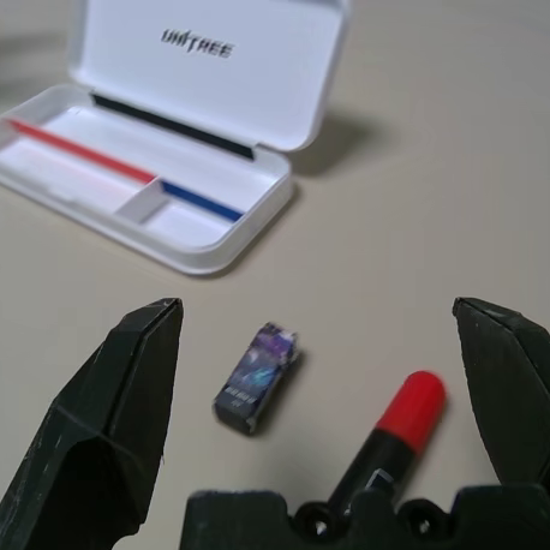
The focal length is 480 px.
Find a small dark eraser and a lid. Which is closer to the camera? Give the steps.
Small dark eraser: at (257, 377), depth: about 17.3 cm
Lid: at (204, 59), depth: about 27.3 cm
Comparison: 17.3 < 27.3
Closer to the camera: small dark eraser
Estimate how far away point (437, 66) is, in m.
0.343
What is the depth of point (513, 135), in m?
0.285
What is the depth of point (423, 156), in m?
0.274
